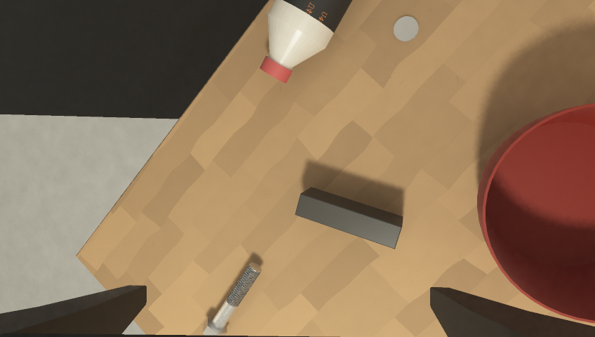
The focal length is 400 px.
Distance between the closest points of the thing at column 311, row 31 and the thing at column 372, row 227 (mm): 108
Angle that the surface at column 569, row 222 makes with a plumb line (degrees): 90
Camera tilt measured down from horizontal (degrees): 73
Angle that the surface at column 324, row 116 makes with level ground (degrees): 0
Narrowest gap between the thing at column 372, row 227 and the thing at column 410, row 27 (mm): 165
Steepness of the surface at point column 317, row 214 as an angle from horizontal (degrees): 0
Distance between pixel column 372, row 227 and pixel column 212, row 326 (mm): 225
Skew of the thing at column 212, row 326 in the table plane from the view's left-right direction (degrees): 57
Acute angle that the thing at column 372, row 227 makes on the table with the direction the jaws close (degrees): 16
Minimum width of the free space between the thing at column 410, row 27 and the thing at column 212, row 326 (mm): 279
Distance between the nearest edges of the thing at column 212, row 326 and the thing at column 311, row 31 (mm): 199
